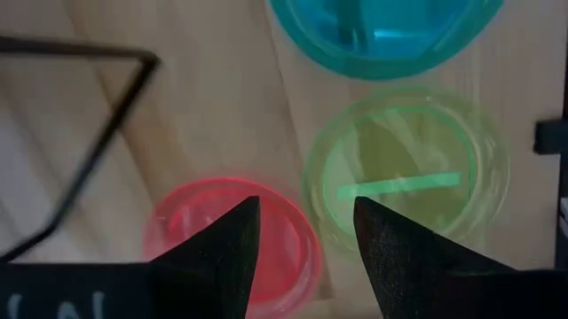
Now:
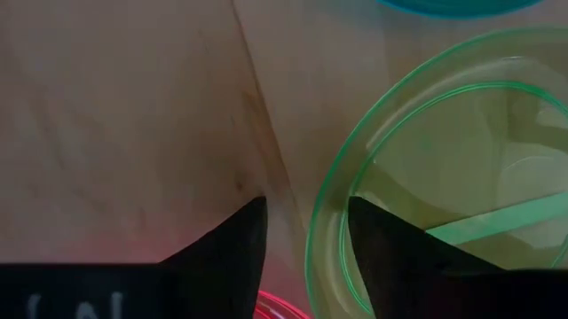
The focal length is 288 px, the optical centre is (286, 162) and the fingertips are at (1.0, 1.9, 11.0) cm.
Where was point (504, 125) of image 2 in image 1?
[418, 133]
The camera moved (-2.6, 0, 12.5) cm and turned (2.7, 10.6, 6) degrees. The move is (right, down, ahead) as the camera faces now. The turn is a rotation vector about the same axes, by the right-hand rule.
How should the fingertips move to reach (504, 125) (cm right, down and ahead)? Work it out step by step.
In image 1: (418, 133)
Lens distortion: small
With the camera's turn undone = (418, 133) rotated by (-2.7, -10.6, -6) degrees = (355, 138)
Disparity in x = 355 − 504 = -149 px
Pixels from centre = 355 − 286 = 69 px
Depth = (focal length × move right − pixels from centre × move ahead) ÷ disparity = (288 × (-2.6) − 69 × 12.5) ÷ (-149) = (-748.8 − 862.5) ÷ (-149) = -1611.3 ÷ (-149) = 10.8 cm
Right of the camera = (x − centre x) × depth ÷ focal length = (504 − 286) × 10.8 ÷ 288 = 8.2 cm
Down from the camera = (y − centre y) × depth ÷ focal length = (125 − 162) × 10.8 ÷ 288 = -1.4 cm
Offset = (right, down, depth) − fingertips = (8.2, -1.4, 10.8) − (1.0, 1.9, 11.0) = (7.2, -3.3, -0.2) cm
Would the fingertips close on that exact spot? no
